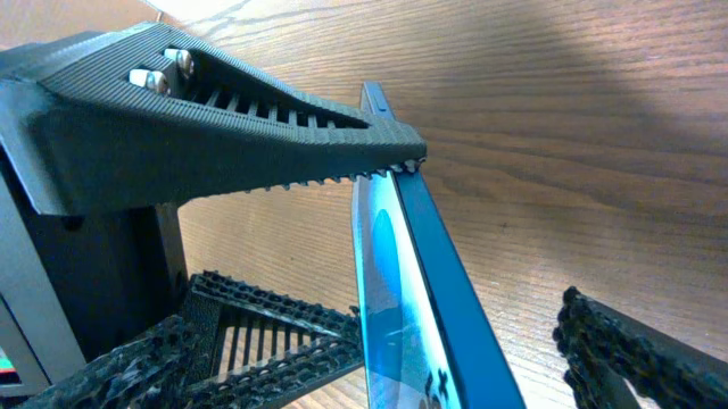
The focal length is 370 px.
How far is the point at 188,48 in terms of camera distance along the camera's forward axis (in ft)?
0.28

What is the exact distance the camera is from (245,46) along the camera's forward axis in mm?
503

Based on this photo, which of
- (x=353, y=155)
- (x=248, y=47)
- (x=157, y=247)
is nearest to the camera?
(x=353, y=155)

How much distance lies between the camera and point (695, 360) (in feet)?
0.19

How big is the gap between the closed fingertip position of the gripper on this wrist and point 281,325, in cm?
5.6

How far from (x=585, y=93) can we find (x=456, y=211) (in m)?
0.10

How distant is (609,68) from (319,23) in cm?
30.0

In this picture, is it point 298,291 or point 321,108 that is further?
point 298,291

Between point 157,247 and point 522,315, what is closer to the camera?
point 157,247

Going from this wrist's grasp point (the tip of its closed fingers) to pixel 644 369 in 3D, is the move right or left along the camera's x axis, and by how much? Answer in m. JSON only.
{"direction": "right", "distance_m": 0.049}

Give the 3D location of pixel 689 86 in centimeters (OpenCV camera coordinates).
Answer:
(17.1, -6.0, 19.0)

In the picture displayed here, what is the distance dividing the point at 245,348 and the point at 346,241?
16.8cm

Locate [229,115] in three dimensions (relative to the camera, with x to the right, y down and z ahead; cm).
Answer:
(-2.3, -1.5, 6.5)

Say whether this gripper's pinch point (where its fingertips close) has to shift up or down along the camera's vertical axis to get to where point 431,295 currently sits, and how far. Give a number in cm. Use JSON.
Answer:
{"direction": "up", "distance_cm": 2.0}

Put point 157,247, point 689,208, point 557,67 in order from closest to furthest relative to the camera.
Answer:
point 157,247
point 689,208
point 557,67

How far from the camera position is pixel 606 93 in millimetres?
212

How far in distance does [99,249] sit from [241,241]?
30.6 cm

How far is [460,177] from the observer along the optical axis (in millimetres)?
252

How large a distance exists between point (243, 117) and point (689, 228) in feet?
0.68

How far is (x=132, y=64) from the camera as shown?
0.07 meters

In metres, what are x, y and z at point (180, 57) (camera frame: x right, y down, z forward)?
(-0.041, -0.033, 0.083)

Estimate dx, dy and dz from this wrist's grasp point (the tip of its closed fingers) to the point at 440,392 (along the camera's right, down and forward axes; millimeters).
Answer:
(11, -8, -44)

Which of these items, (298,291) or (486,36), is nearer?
(486,36)

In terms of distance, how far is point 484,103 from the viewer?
25.8 centimetres

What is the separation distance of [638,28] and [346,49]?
240 millimetres

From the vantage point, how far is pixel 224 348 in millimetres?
137

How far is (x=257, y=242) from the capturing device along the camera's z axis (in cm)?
36.2
